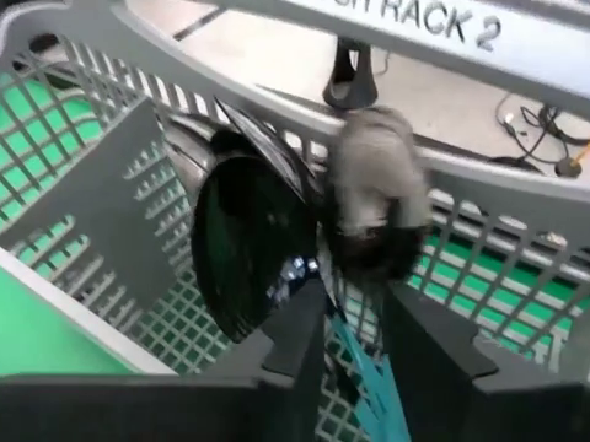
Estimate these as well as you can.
The left/right gap between the gripper fingers and the basket at [35, 146] measures 6.0 in to the left.
Along the gripper's pointing direction, the basket at [35, 146] lies ahead of the fingertips by 4.0 in.
